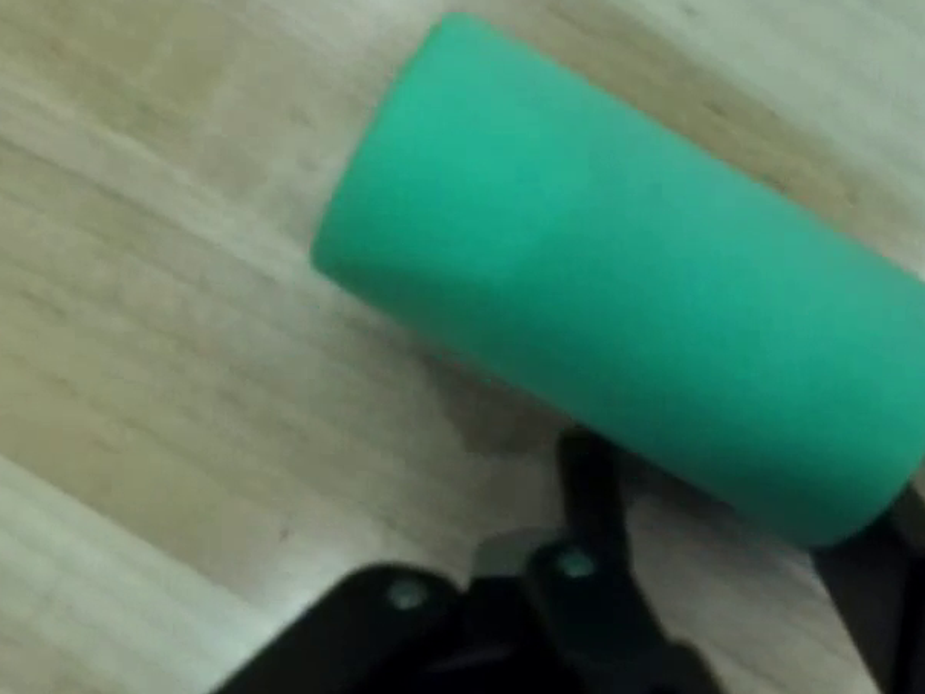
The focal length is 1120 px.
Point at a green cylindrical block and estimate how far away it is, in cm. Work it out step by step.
Location: (538, 228)
Endpoints: (575, 417), (723, 164)
Apparent size = √((723 − 575)² + (417 − 164)²) = 293 px
True size ≈ 3.5 cm
Distance from the camera = focal length × true size ÷ apparent size = 1120 × 3.5 ÷ 293 = 13.4 cm
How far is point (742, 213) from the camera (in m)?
0.131
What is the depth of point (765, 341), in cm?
12.9
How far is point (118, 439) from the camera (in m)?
0.172
